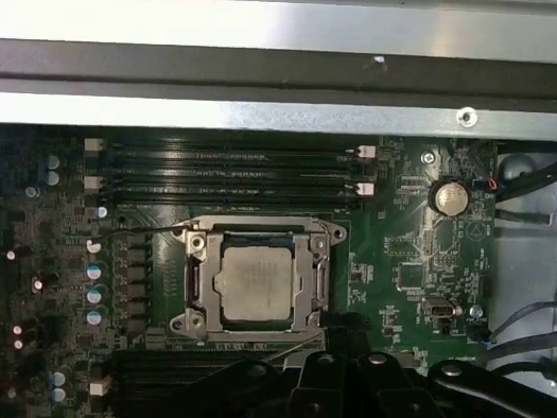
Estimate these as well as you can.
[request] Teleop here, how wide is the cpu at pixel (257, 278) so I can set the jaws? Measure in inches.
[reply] 1.8 in or so.
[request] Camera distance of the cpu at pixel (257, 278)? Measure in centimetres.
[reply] 24.5 cm from the camera.
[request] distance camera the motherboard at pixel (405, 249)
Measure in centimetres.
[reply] 25.8 cm from the camera.
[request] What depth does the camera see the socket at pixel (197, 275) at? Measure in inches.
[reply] That's 9.6 in.
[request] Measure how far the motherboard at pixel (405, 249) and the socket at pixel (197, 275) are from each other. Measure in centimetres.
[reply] Estimated: 12.5 cm.
